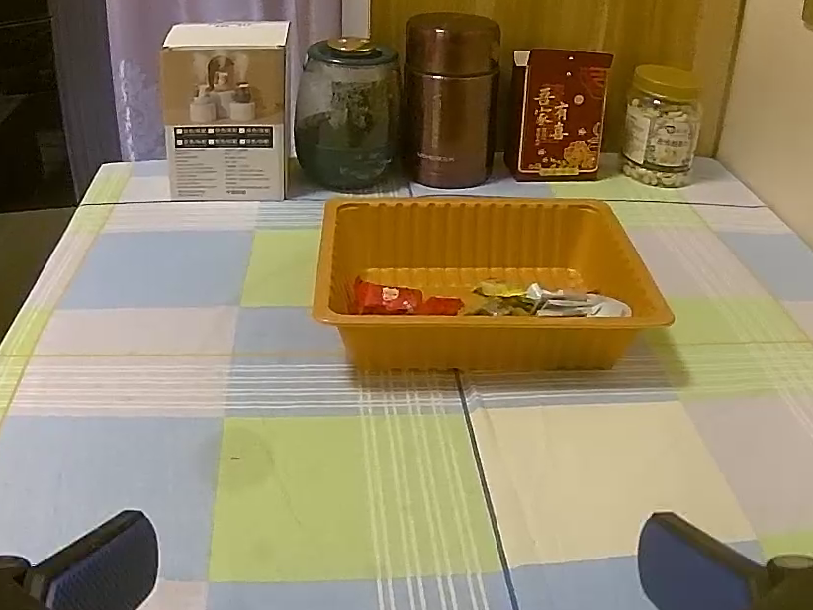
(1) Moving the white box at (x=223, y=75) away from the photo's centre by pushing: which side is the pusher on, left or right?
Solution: right
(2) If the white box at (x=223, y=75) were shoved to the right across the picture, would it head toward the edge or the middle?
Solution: the middle
